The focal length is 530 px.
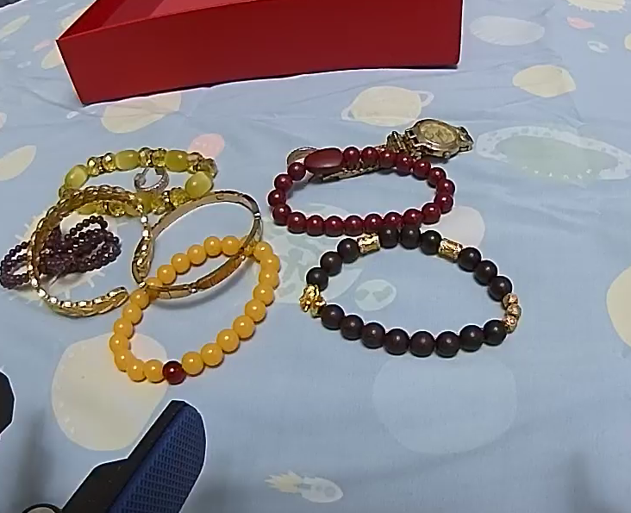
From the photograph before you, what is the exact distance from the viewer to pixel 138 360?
17.9cm

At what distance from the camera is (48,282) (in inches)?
8.56

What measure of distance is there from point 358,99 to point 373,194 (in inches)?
2.86

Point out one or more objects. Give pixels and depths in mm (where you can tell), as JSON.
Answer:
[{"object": "purple bead strand", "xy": [69, 253]}, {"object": "empty red box", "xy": [280, 24], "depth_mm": 269}, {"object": "yellow-green stone bracelet", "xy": [134, 179]}, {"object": "dark red bead bracelet", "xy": [362, 192]}, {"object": "orange bead bracelet", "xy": [198, 309]}]

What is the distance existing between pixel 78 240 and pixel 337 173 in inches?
4.74

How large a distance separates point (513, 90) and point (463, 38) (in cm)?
6.8

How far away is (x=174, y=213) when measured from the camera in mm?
231

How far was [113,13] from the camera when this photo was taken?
34.3 cm

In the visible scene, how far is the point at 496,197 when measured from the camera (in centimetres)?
20.6

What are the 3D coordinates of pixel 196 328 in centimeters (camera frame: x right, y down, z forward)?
(-4.3, 2.5, 18.8)

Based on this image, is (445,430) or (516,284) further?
(516,284)

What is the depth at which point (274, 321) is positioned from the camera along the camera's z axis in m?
0.18

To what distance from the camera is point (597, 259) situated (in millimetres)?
178

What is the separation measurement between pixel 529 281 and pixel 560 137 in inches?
3.52

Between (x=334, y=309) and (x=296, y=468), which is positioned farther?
(x=334, y=309)

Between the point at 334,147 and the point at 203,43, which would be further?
the point at 203,43

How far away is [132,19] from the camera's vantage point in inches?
14.63

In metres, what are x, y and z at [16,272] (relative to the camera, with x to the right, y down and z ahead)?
(-0.142, 0.007, 0.223)
